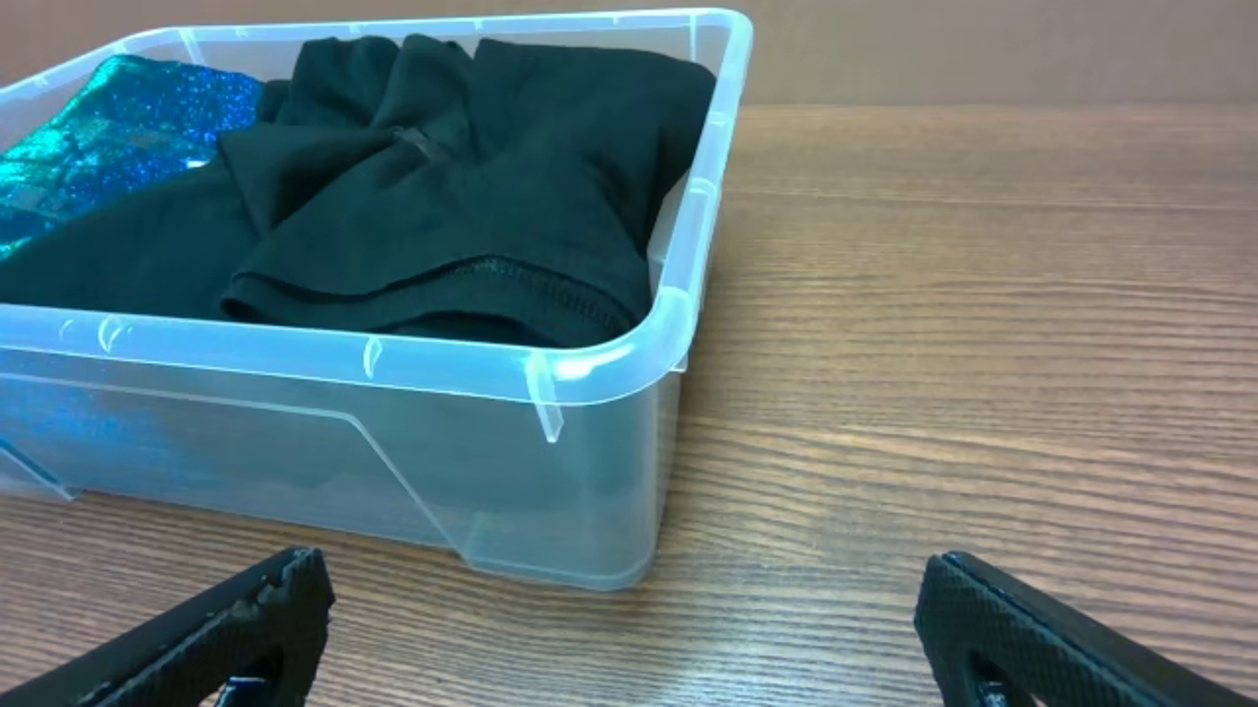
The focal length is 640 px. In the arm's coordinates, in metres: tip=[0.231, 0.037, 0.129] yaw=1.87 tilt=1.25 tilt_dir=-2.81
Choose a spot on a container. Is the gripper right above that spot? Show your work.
Container: pixel (588, 374)
Spot straight below the gripper: below the picture
Gap right in the picture ≈ -0.008 m
Gap up in the picture ≈ 0.054 m
Picture right, in the arm's axes = (cos(yaw), sin(yaw)) = (cos(1.87), sin(1.87)) = (-0.295, 0.956)
Picture up, in the arm's axes = (-sin(yaw), cos(yaw)) = (-0.956, -0.295)
Move = gap right · picture right + gap up · picture up = -0.008 · (-0.295, 0.956) + 0.054 · (-0.956, -0.295) = (-0.049, -0.024) m
Goal = tip + move = (0.231, 0.037) + (-0.049, -0.024) = (0.182, 0.013) m
Length of the move = √((-0.049)² + (-0.024)²) = 0.055 m
Lined up (within 0.02 m)? 0.055 ≥ 0.02, so no
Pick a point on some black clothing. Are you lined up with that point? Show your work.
Black clothing: pixel (453, 177)
Spot straight below the gripper: below the picture
Gap right in the picture ≈ -0.056 m
Gap up in the picture ≈ 0.140 m
Picture right, in the arm's axes = (cos(yaw), sin(yaw)) = (cos(1.87), sin(1.87)) = (-0.295, 0.956)
Picture up, in the arm's axes = (-sin(yaw), cos(yaw)) = (-0.956, -0.295)
Move = gap right · picture right + gap up · picture up = -0.056 · (-0.295, 0.956) + 0.140 · (-0.956, -0.295) = (-0.117, -0.095) m
Goal = tip + move = (0.231, 0.037) + (-0.117, -0.095) = (0.114, -0.058) m
Length of the move = √((-0.117)² + (-0.095)²) = 0.151 m
Lined up (within 0.02 m)? 0.151 ≥ 0.02, so no
